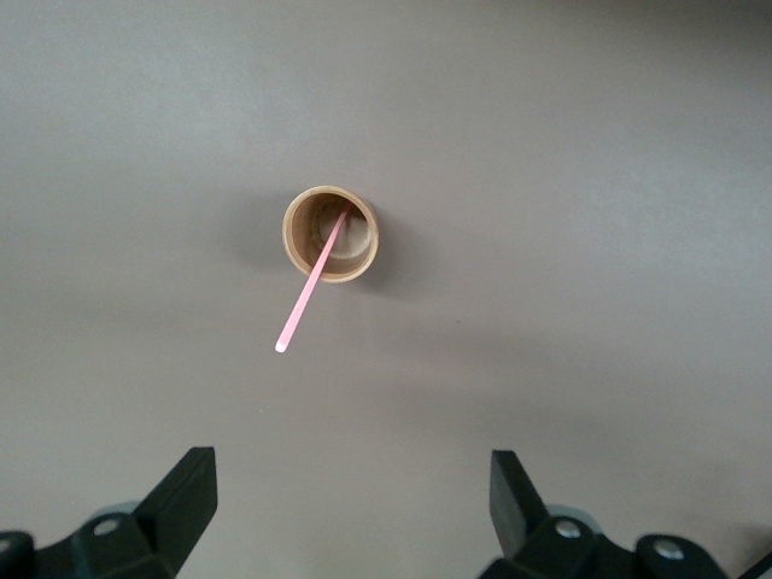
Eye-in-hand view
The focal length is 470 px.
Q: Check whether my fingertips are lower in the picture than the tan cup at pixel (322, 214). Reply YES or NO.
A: YES
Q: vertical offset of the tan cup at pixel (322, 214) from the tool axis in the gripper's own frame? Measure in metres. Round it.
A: 0.10 metres up
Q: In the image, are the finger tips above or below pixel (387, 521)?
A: above
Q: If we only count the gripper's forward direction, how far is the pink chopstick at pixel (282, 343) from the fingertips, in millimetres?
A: 172 millimetres
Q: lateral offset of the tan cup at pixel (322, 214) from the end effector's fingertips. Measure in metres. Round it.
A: 0.06 metres to the left
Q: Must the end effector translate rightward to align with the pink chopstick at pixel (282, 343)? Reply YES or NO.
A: NO
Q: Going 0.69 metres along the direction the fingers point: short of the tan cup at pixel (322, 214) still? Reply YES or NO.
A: NO
